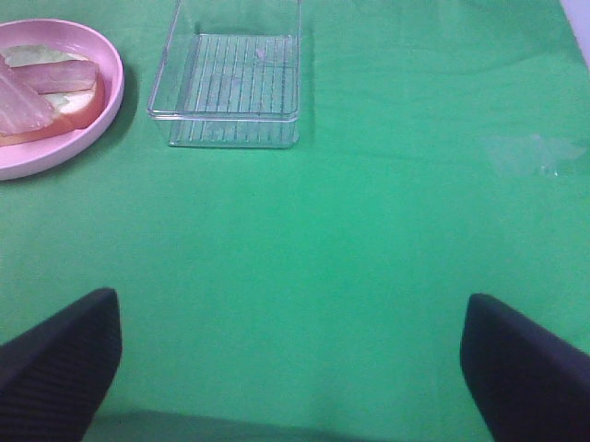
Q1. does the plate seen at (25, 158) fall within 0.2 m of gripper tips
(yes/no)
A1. No.

